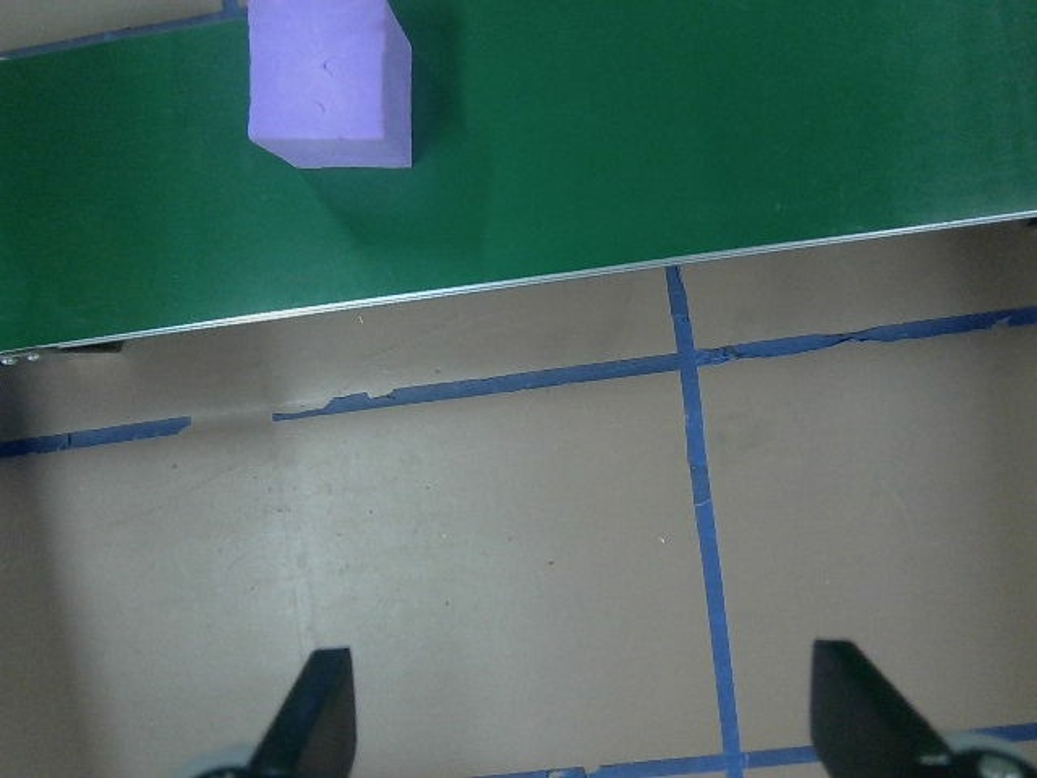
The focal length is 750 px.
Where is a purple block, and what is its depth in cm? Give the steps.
Location: (329, 73)
Endpoints: (251, 84), (409, 84)
Span in pixels = 409 − 251 = 158 px
Physical span ≈ 7.0 cm
Distance = focal length × physical span / span in pixels = 750 × 7.0 / 158 = 33.2 cm
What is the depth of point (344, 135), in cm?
32.1
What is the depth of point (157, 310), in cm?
38.2
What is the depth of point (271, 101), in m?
0.321
